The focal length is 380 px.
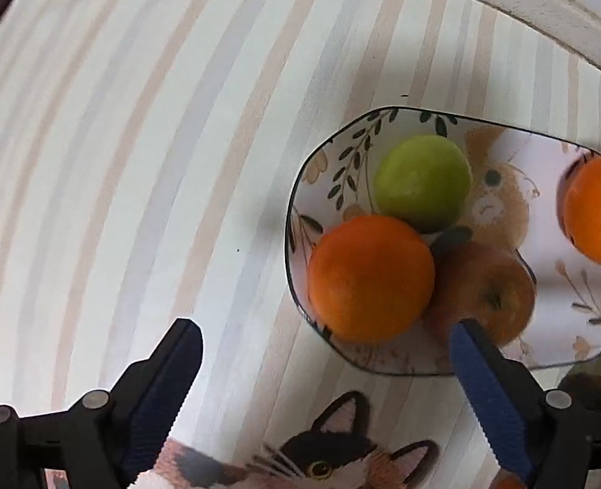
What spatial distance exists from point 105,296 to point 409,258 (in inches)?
7.53

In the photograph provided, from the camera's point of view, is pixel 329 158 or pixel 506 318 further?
pixel 329 158

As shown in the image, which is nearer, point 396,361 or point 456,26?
point 396,361

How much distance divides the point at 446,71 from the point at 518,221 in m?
0.12

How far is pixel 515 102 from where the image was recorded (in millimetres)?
239

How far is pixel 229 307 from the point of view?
0.741 feet

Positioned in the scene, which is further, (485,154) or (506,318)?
(485,154)

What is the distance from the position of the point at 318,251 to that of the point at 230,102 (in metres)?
0.12

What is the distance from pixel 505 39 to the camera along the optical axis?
24.2cm

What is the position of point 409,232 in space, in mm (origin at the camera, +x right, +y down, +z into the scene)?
(52, -5, 173)

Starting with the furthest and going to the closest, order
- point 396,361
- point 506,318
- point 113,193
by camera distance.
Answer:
point 113,193, point 396,361, point 506,318

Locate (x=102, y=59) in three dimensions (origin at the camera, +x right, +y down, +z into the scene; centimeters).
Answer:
(-15.5, -13.8, 23.4)

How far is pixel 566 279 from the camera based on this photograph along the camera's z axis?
0.731ft

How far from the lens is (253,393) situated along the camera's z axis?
223mm

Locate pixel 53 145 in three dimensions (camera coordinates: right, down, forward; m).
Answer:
(-0.187, -0.070, 0.229)

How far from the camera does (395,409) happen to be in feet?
0.73

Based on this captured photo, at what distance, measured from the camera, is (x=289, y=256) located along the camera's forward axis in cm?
19.9

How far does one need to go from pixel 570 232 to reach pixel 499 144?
77 millimetres

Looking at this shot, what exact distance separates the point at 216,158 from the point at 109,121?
89mm

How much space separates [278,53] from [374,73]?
6.9 centimetres

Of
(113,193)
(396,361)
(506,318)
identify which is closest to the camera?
(506,318)

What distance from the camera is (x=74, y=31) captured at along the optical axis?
0.23 metres

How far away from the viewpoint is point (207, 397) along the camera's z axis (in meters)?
0.22
